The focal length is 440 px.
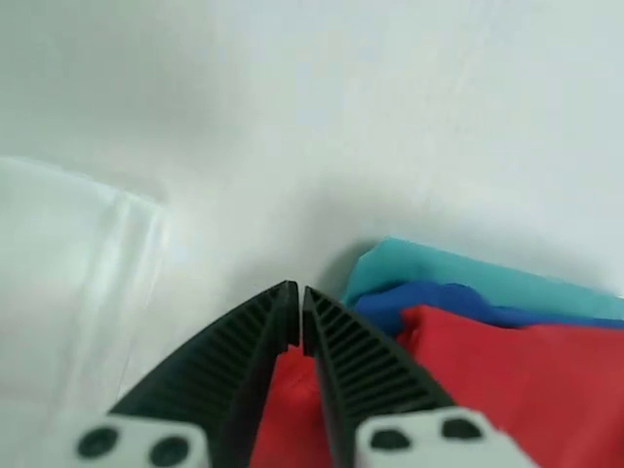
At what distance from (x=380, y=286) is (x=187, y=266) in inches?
3.34

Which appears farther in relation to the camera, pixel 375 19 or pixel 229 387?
pixel 375 19

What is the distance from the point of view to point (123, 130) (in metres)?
0.182

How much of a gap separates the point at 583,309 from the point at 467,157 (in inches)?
3.41

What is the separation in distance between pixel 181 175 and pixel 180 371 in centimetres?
11.3

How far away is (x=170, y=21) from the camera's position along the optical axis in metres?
0.177

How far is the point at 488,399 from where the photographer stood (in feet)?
0.441

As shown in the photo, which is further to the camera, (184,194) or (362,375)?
(184,194)

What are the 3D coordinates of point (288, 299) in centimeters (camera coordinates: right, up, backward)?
(-1.0, -1.9, -12.6)

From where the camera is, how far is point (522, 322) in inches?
6.17

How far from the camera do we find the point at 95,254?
0.621ft

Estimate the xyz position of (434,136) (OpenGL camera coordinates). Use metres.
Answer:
(0.050, 0.043, -0.194)

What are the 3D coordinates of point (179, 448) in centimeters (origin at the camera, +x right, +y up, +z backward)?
(-2.3, -3.5, -7.2)

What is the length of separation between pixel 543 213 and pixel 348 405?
159mm

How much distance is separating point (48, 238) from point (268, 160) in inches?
3.88

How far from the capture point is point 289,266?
19.8 centimetres

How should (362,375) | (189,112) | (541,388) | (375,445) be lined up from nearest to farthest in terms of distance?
(375,445), (362,375), (541,388), (189,112)

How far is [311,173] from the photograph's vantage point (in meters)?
0.192

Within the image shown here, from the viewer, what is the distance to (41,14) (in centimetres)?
17.2

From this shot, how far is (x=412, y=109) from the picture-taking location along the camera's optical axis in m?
0.191

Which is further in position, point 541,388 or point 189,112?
point 189,112

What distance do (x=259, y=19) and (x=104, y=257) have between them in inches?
4.71

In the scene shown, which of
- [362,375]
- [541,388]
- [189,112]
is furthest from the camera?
[189,112]
